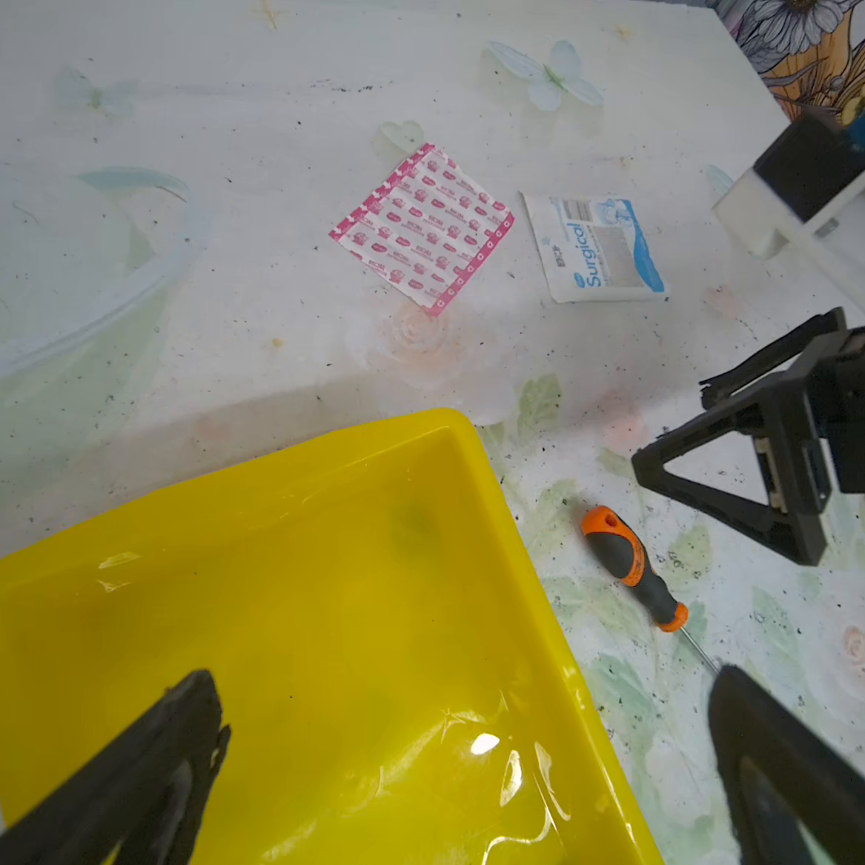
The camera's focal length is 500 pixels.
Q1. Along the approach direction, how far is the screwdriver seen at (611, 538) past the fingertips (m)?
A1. about 0.164 m

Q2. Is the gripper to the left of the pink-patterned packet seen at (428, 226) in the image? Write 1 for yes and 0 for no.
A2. 0

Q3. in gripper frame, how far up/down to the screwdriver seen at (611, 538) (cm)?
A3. down: 9.8 cm

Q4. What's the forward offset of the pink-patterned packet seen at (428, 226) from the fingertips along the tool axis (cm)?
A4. about 31.2 cm

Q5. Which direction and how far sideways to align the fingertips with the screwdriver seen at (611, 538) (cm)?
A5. right: 8.5 cm

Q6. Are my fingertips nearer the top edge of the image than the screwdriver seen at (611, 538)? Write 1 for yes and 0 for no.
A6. 0

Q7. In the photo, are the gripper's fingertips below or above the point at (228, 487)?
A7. below

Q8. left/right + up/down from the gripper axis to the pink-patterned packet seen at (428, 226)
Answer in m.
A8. left: 0.024 m / up: 0.042 m

